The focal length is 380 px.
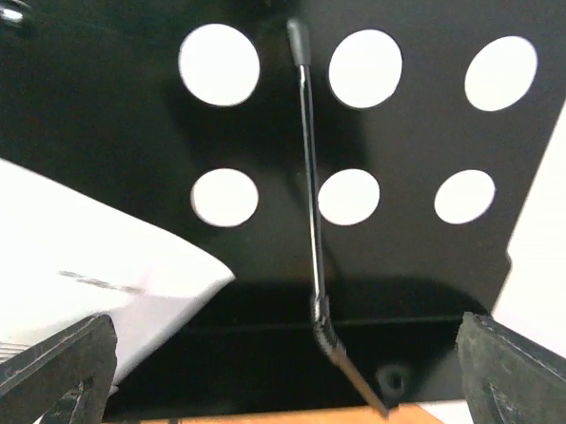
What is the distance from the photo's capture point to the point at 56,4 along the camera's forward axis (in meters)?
0.095

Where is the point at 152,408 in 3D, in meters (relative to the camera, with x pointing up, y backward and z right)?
(-0.068, -0.129, -0.045)

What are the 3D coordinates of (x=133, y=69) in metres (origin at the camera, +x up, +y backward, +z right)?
(0.040, -0.105, -0.042)

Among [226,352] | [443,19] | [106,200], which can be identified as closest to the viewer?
[443,19]

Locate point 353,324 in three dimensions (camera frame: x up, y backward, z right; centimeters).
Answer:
(-4.9, -16.4, 3.1)

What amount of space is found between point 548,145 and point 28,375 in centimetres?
16.0

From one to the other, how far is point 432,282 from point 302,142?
0.085 metres

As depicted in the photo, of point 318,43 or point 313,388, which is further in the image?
point 313,388

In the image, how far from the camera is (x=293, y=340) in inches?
6.05

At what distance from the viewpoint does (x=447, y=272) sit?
15.5 cm

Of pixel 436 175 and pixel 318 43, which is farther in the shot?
pixel 436 175

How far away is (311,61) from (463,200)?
0.076 meters

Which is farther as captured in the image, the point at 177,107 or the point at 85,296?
the point at 85,296

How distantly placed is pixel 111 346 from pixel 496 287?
152mm

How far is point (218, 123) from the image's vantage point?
0.377 feet

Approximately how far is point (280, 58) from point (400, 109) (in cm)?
4.1

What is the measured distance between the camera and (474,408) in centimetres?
8.8

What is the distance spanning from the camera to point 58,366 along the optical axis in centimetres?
7.3

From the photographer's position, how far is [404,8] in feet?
0.330

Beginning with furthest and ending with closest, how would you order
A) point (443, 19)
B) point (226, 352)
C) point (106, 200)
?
point (226, 352) > point (106, 200) > point (443, 19)

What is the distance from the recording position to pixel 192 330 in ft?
0.513

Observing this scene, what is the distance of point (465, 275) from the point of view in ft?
0.515

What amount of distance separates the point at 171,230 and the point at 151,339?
0.047 m
